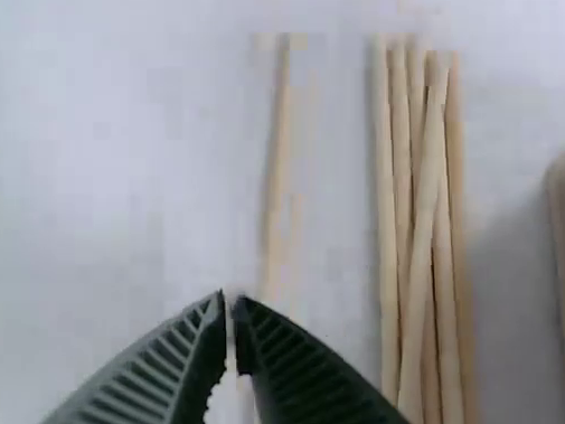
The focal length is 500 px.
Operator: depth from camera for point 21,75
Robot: approximately 0.194 meters
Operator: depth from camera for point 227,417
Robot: approximately 0.167 meters
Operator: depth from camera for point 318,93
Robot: approximately 0.193 meters
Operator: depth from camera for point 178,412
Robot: approximately 0.090 meters
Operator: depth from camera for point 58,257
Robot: approximately 0.177 meters
